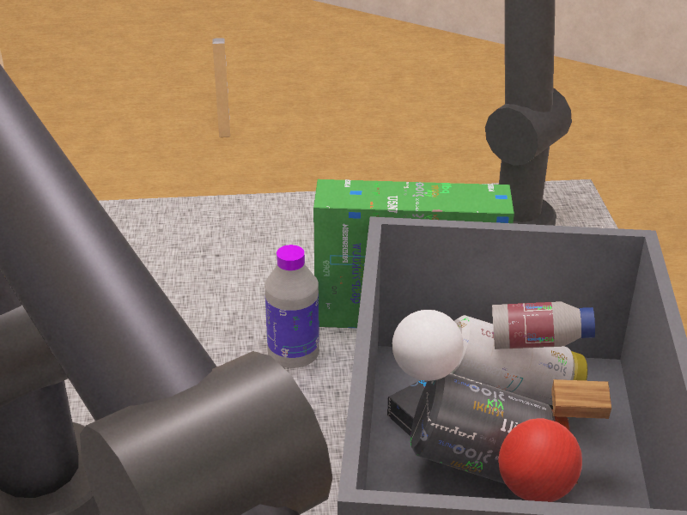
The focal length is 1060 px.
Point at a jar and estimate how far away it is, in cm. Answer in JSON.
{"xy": [470, 423], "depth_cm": 97.6}
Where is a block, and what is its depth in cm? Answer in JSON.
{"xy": [580, 399], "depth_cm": 99.7}
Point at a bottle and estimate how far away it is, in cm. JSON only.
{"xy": [292, 310], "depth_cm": 113.9}
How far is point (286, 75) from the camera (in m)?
3.63
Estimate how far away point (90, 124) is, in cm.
332.7
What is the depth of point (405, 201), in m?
1.16
